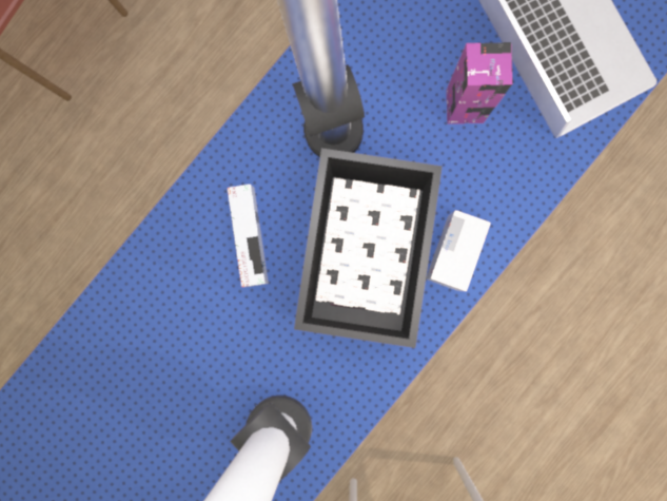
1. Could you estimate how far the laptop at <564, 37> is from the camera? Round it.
About 104 centimeters
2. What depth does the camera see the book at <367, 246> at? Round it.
About 90 centimeters
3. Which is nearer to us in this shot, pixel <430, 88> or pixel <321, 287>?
Pixel <321, 287>
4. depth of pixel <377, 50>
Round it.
About 107 centimeters
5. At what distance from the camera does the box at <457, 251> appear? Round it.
About 95 centimeters
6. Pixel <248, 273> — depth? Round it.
About 101 centimeters
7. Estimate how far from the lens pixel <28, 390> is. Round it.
About 106 centimeters
